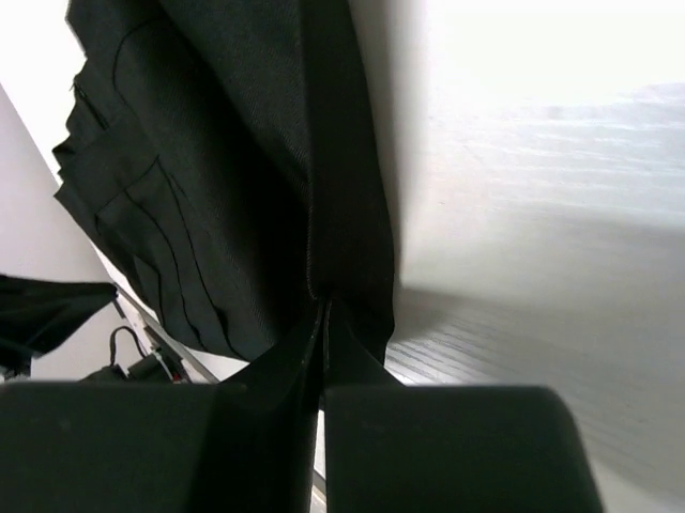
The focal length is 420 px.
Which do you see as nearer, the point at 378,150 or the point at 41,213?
the point at 378,150

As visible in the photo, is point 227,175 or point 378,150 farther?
point 227,175

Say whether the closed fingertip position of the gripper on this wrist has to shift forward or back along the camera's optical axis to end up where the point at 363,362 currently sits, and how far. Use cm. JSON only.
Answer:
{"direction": "back", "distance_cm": 5.9}

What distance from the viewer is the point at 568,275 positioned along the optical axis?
0.098 metres

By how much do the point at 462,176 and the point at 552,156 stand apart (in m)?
0.023

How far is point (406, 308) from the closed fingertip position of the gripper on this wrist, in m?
0.029

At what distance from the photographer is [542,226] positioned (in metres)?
0.096

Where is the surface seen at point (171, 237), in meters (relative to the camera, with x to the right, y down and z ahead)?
(-0.102, -0.015, 0.250)

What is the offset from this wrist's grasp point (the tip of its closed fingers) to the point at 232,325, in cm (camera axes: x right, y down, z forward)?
(-5.4, 1.8, 8.1)

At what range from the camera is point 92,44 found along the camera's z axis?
0.555 ft

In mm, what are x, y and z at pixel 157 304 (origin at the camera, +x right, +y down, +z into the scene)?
(-139, 31, 313)

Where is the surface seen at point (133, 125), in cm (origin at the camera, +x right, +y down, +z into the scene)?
(-11.6, -7.6, 23.0)

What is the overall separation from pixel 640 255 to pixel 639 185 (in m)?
0.015

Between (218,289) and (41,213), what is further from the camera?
(41,213)

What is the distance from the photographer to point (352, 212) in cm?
13.0

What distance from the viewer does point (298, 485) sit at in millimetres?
68

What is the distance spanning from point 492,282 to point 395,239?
0.115 ft

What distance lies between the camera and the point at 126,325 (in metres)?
0.907

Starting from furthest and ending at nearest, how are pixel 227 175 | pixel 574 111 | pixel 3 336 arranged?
1. pixel 3 336
2. pixel 227 175
3. pixel 574 111

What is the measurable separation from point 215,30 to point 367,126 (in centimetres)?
6.9

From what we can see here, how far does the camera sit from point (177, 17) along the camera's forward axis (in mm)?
154

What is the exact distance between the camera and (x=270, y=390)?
0.241 feet

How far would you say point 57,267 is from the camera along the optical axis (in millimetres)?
839

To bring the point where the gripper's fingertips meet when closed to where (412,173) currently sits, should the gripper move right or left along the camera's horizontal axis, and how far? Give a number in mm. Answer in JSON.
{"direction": "right", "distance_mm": 26}

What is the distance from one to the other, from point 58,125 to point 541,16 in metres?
0.539

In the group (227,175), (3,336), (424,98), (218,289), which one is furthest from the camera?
(3,336)

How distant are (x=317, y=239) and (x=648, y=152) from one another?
0.086 m
